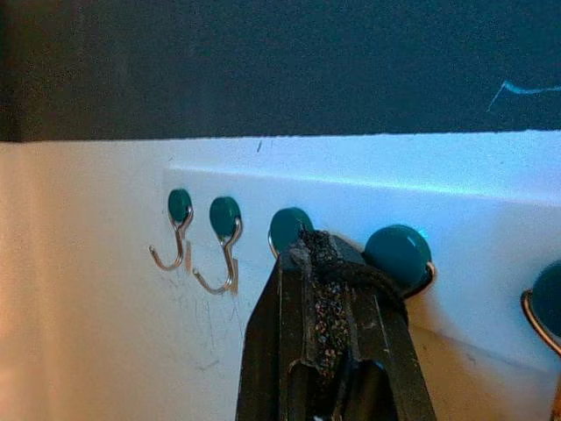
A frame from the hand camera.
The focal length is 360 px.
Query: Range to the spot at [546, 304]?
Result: 8.0 cm
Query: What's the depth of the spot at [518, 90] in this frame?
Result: 8.9 cm
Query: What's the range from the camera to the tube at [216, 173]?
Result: I can't answer that: there isn't a tube in the photo.
